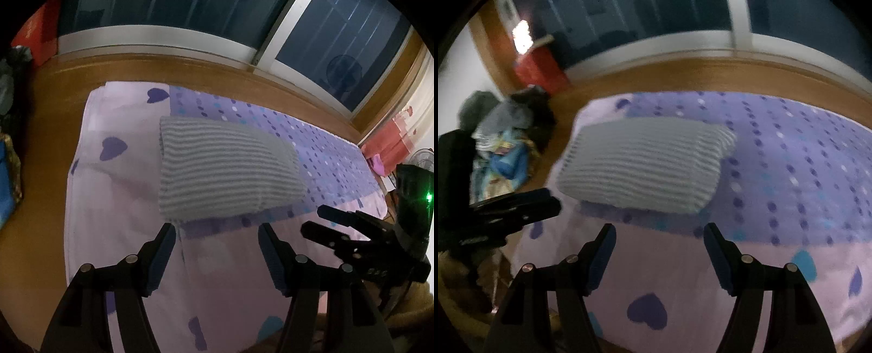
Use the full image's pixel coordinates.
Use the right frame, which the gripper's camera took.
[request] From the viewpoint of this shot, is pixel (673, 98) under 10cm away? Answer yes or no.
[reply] no
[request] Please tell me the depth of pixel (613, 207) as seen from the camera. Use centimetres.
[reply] 17.7
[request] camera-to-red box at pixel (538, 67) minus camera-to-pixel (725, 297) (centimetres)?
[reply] 20.9
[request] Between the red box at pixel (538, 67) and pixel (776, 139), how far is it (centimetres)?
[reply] 59.6
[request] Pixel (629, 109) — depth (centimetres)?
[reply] 28.8
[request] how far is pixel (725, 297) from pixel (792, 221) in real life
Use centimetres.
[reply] 9.0
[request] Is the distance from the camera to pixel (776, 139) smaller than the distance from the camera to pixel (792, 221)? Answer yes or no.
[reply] no
